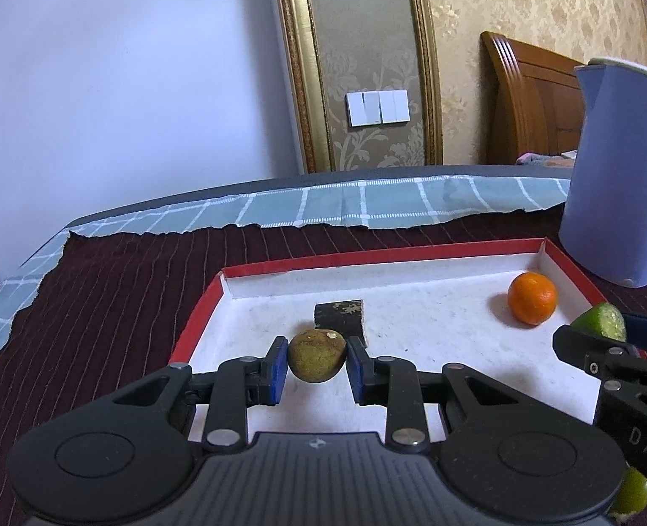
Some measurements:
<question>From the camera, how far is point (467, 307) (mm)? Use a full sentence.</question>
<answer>In this image, the depth of point (467, 307) is roughly 238 millimeters.</answer>
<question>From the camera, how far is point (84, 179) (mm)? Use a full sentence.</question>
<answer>In this image, the depth of point (84, 179) is roughly 722 millimeters.</answer>
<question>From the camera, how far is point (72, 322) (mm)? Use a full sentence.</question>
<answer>In this image, the depth of point (72, 322) is roughly 282 millimeters.</answer>
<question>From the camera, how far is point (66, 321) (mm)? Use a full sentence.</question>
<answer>In this image, the depth of point (66, 321) is roughly 284 millimeters.</answer>
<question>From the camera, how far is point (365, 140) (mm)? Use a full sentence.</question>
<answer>In this image, the depth of point (365, 140) is roughly 786 millimeters.</answer>
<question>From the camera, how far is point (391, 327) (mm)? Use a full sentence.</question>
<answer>In this image, the depth of point (391, 327) is roughly 234 millimeters.</answer>
